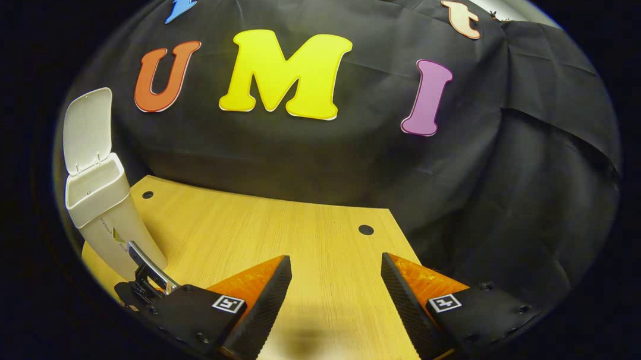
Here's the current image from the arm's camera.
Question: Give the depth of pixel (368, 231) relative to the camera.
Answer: About 60 centimeters.

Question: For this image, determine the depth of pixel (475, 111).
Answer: It's about 50 centimeters away.

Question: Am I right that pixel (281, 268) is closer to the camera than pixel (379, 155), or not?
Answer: Yep.

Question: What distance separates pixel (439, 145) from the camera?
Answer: Approximately 59 centimeters.

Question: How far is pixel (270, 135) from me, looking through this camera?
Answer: Estimated at 53 centimeters.

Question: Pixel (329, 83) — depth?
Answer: I'd say 47 centimeters.

